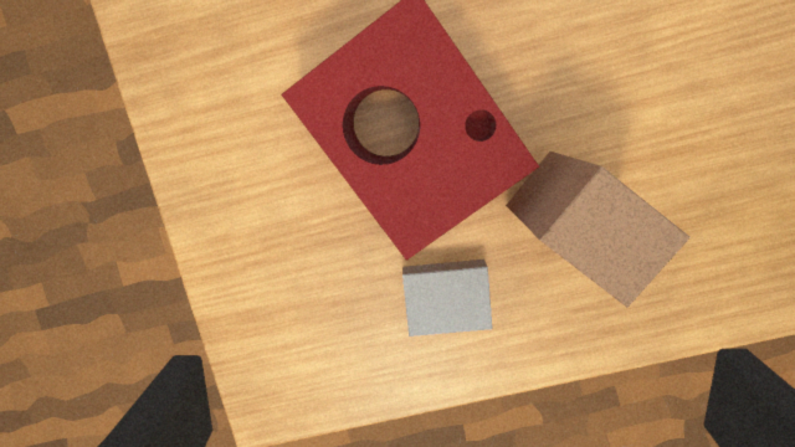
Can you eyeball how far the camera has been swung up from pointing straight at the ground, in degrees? about 11 degrees
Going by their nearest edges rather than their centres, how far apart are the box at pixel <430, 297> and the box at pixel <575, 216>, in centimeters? about 4 centimetres
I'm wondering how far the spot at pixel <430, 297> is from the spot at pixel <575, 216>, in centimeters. about 14 centimetres
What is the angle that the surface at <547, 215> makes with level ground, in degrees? about 90 degrees
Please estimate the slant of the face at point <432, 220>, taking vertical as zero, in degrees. about 90 degrees
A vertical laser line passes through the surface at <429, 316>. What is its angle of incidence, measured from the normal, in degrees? about 0 degrees
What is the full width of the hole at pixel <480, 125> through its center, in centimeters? about 2 centimetres
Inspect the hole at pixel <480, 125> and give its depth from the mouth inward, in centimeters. about 2 centimetres
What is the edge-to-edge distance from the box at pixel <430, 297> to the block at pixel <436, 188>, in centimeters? about 2 centimetres
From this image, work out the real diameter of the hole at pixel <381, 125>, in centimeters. about 5 centimetres
